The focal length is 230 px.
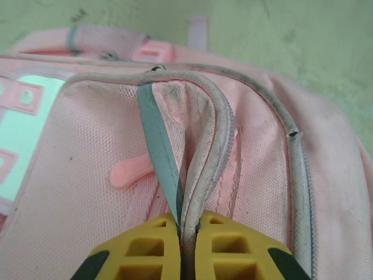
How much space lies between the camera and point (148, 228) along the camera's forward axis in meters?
0.076

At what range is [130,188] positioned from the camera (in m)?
0.119

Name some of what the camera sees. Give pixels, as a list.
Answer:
- grey edging strip [155, 140]

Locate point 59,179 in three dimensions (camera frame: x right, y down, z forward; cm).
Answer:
(-7.0, 2.2, 12.6)

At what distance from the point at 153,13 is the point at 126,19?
41 millimetres

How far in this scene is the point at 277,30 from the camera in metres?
0.300

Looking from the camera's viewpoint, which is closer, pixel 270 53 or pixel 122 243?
pixel 122 243

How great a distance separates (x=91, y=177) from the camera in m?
0.122

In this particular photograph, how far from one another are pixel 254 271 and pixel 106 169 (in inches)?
3.48

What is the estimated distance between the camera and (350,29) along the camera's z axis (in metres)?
0.288

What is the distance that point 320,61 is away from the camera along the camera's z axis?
27.2cm

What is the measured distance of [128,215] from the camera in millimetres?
117

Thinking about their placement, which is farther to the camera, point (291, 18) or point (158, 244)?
point (291, 18)

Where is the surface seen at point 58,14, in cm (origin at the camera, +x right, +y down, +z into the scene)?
(-20.1, -19.9, 36.0)

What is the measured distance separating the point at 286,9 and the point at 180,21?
149mm

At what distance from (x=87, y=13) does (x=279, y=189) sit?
0.386 metres

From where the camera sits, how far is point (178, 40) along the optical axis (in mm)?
309

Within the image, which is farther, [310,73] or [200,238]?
[310,73]
